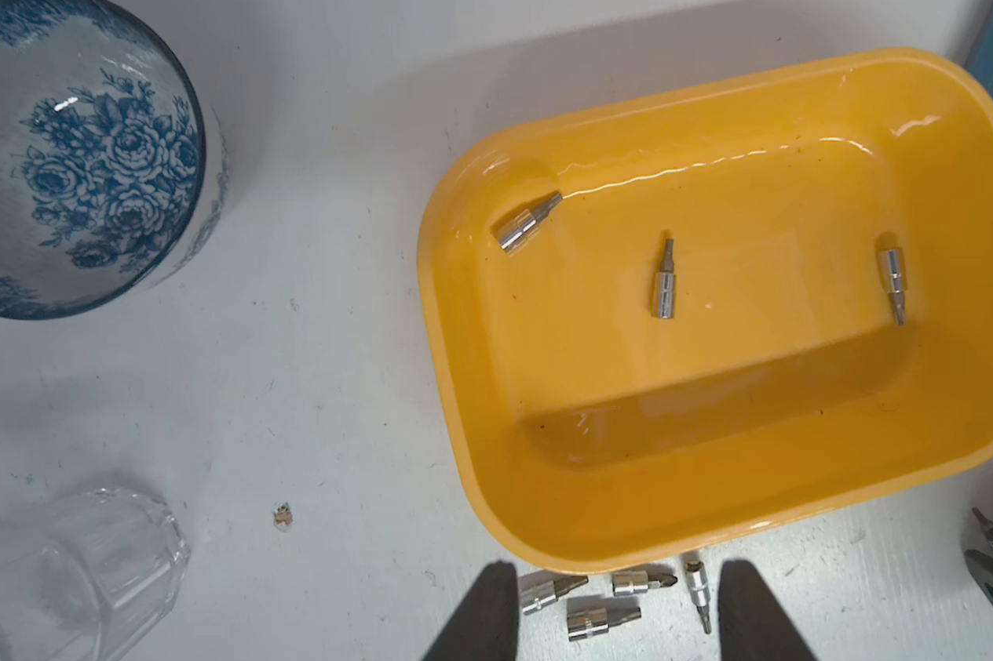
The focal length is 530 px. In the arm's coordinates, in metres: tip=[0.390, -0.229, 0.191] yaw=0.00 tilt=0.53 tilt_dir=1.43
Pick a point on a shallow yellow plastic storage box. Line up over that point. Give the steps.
Shallow yellow plastic storage box: at (773, 230)
Spot straight below the gripper: (540, 387)
Offset right in the image ≈ 0.121 m
Offset up in the image ≈ 0.075 m
Image right, in the arm's axes = (cos(yaw), sin(yaw)) = (cos(0.00), sin(0.00)) = (1.000, 0.000)
Image up, in the arm's axes = (-sin(yaw), cos(yaw)) = (0.000, 1.000)
Move = offset right × image right + offset up × image up = 0.121 × (1.000, 0.000) + 0.075 × (0.000, 1.000) = (0.121, 0.075) m
Goal = tip + move = (0.390, -0.229) + (0.121, 0.075) = (0.511, -0.154) m
Length of the move = √(0.121² + 0.075²) = 0.142 m
Lined up before the move (within 0.02 m)? 0.142 ≥ 0.02, so no
